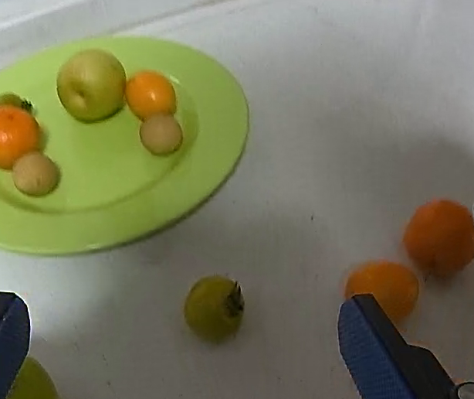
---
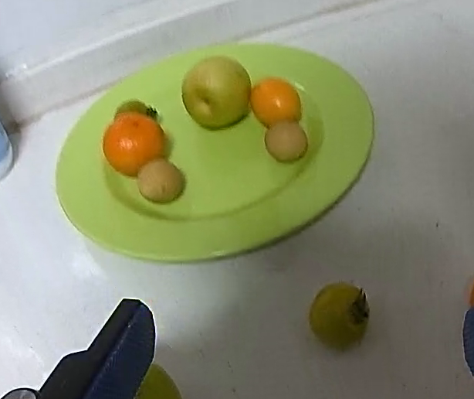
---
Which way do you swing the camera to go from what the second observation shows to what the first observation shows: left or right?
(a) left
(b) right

b

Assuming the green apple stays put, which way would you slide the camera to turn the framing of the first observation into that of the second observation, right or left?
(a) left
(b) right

a

